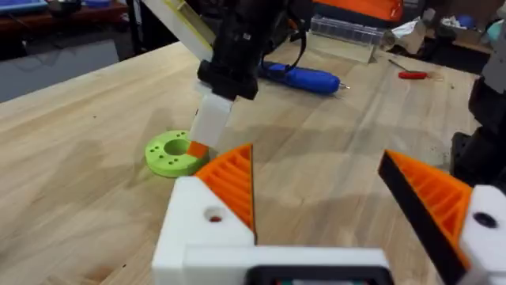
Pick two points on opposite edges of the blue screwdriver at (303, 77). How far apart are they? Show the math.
Physical span ≈ 4.5 cm
Edge pixels: (301, 89), (306, 68)
Span in the image = sqrt((306 - 301)^2 + (89 - 68)^2) = 22 px
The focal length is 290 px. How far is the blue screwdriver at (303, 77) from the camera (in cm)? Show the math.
Depth = focal length * physical span / span in the image = 290 * 4.5 / 22 = 59.3 cm
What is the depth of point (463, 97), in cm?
67.2
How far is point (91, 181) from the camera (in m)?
0.378
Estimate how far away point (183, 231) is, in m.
0.123
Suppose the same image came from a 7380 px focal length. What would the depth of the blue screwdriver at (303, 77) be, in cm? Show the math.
Depth = focal length * physical span / span in the image = 7380 * 4.5 / 22 = 1509.5 cm
